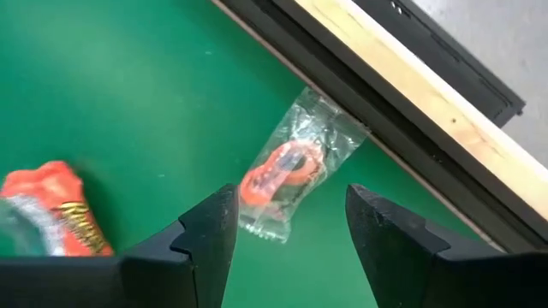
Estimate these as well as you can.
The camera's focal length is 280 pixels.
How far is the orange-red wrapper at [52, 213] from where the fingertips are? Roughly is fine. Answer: Around 13 cm
